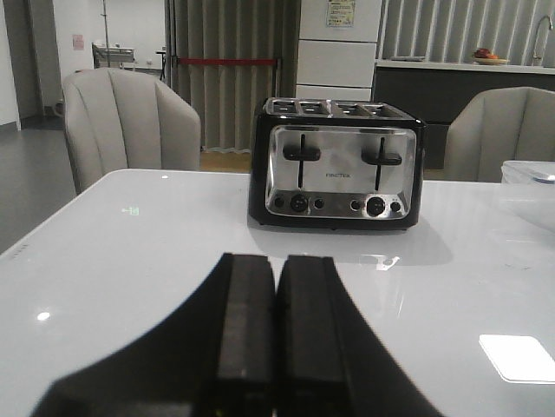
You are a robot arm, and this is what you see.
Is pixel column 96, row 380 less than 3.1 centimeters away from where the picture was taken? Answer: no
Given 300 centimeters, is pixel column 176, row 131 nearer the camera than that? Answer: yes
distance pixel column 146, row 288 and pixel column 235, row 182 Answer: approx. 41.1 centimeters
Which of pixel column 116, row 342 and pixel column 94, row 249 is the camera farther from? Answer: pixel column 94, row 249
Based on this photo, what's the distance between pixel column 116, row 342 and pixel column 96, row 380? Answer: approx. 37.4 centimeters
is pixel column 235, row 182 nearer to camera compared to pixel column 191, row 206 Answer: no
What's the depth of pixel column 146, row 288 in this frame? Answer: approx. 48.5 centimeters
